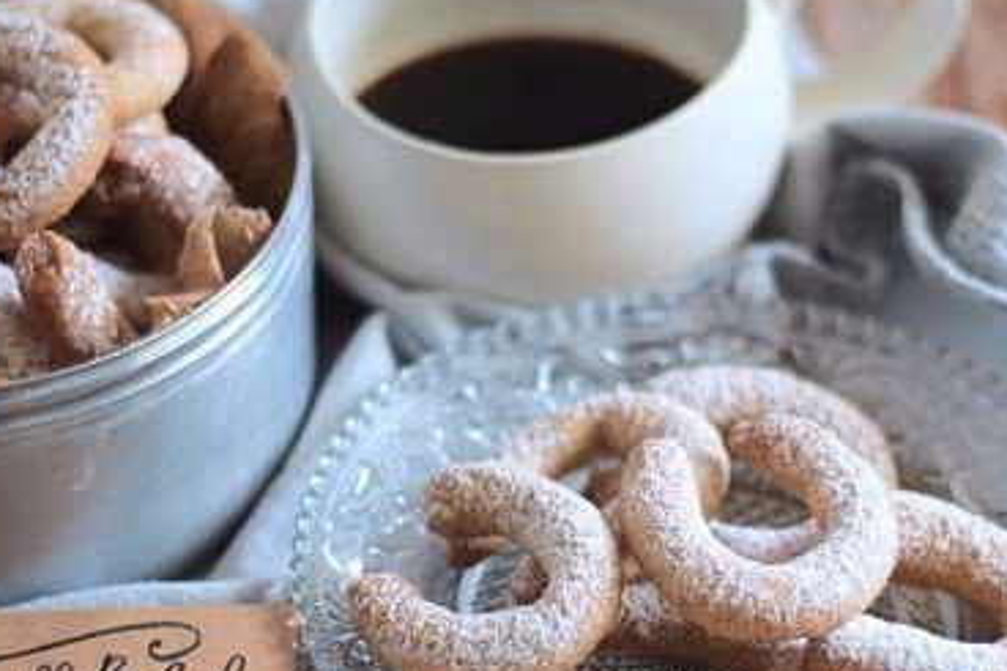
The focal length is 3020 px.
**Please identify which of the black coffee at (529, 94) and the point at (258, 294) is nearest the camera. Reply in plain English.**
the point at (258, 294)

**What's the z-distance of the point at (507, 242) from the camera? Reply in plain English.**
The point at (507, 242) sits about 602 millimetres away.

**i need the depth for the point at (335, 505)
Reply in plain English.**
Roughly 565 millimetres.

